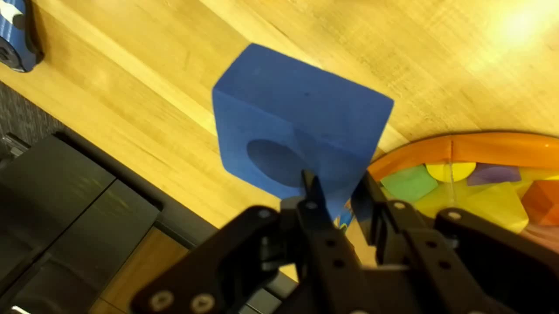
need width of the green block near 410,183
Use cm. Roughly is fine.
4
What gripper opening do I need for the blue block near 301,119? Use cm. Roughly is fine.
8
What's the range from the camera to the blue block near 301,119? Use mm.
145
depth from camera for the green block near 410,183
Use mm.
283
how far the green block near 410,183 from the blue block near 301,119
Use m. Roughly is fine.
0.18
